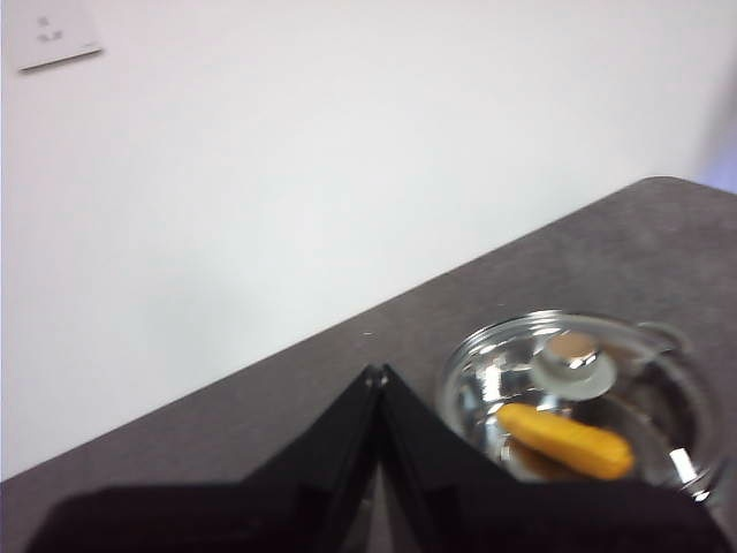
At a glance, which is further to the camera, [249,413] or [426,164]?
[426,164]

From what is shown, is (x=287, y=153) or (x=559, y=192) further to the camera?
(x=559, y=192)

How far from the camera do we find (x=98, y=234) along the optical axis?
637 millimetres

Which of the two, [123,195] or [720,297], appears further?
[720,297]

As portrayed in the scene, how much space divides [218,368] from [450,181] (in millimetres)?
476

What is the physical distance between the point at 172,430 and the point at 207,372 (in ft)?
0.313

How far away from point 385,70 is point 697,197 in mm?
672

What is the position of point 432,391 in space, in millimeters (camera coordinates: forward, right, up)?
(707, 75, -154)

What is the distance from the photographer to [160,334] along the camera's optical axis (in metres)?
0.731

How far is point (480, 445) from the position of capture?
0.546 m

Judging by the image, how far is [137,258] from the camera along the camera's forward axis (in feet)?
2.204

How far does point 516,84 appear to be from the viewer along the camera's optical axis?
84.4 cm

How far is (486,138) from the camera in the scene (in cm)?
86.5

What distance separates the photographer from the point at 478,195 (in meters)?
0.911

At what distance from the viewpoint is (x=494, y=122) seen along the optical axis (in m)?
0.858

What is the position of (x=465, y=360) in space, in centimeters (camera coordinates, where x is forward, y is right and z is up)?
(54.8, 9.3, -8.7)

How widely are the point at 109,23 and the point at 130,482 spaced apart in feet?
1.777
